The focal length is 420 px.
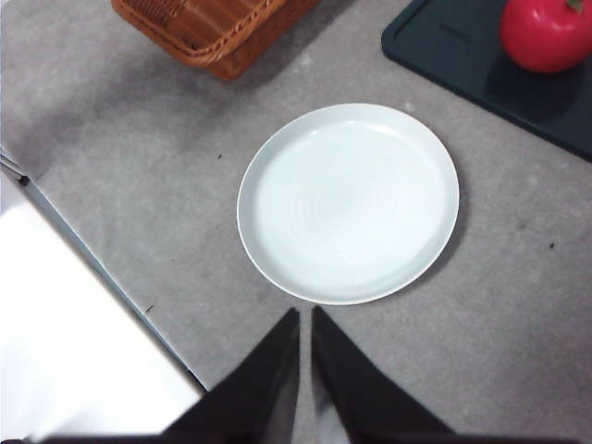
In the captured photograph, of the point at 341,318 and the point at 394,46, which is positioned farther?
the point at 394,46

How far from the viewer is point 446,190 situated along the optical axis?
0.339 meters

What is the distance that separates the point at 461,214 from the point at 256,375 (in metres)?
0.289

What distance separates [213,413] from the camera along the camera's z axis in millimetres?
72

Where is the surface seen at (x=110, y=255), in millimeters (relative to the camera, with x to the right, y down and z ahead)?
(-183, 33, 398)

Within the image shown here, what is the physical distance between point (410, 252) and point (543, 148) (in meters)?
0.140

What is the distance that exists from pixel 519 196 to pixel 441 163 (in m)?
0.065

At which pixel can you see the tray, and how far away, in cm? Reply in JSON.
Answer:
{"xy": [453, 47], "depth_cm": 39.8}

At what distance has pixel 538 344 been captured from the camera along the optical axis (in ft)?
0.943

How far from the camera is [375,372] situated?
8.5 cm

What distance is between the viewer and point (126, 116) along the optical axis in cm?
47.0

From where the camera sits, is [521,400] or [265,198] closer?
[521,400]

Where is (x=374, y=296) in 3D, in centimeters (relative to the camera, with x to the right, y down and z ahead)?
(5.3, 5.7, 31.2)

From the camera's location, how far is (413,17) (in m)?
0.425

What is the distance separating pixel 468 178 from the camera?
347mm

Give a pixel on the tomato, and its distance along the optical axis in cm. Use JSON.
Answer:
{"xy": [546, 34], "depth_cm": 32.0}

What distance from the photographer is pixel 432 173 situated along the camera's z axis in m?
0.351

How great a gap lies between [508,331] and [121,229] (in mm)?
347

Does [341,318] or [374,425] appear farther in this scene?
[341,318]
